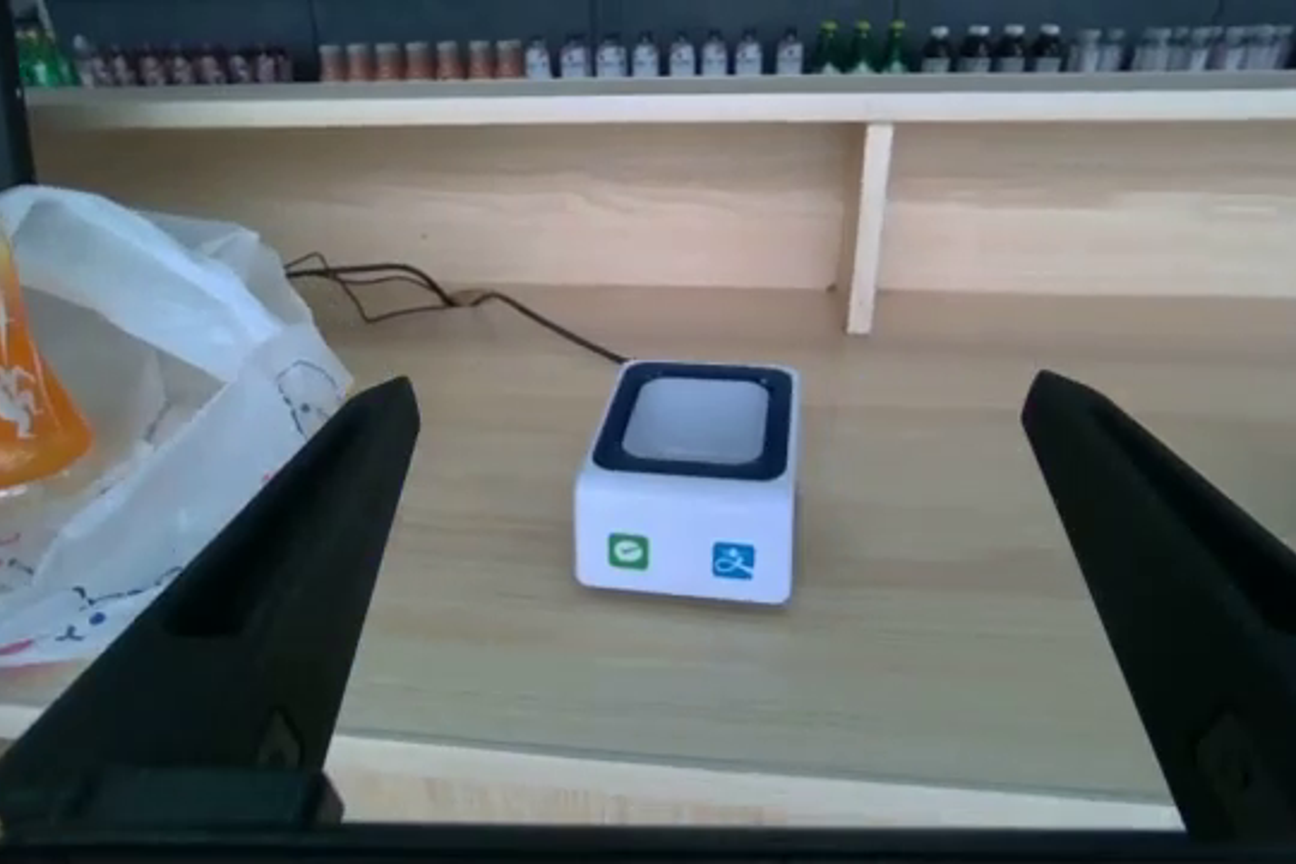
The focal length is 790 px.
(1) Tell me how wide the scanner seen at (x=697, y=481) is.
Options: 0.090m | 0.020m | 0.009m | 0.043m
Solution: 0.090m
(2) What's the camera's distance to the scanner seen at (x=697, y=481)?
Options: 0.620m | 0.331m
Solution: 0.331m
